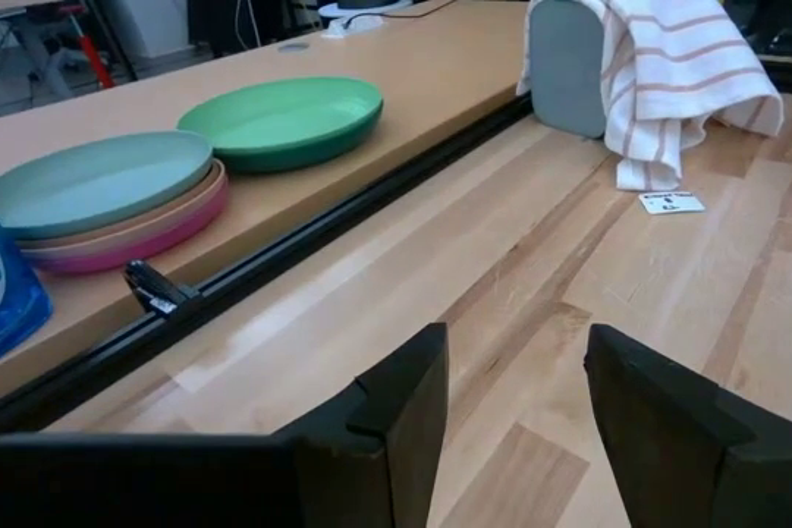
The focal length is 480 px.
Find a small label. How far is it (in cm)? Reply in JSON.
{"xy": [660, 203], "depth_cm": 42.4}
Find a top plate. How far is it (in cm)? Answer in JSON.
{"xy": [100, 182], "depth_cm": 48.0}
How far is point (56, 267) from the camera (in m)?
0.383
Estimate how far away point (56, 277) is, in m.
0.403
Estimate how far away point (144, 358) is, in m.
0.313
